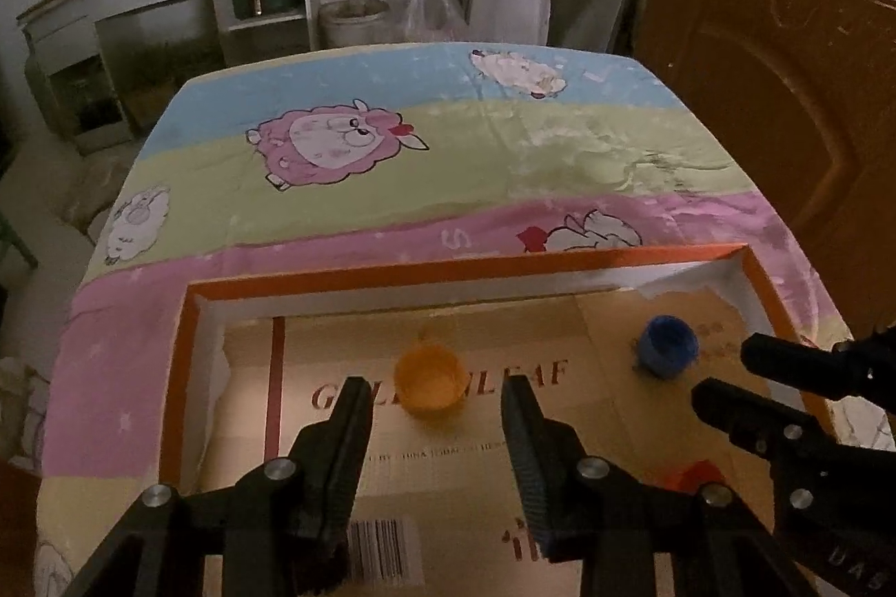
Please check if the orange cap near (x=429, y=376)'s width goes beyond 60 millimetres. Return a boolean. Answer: false
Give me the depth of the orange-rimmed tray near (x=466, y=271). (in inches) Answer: approximately 7.3 inches
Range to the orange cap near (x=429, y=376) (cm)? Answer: approximately 17.2 centimetres
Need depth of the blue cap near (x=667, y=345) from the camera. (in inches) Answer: approximately 7.1 inches
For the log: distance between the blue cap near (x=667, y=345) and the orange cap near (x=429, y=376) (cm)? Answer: approximately 11.4 centimetres
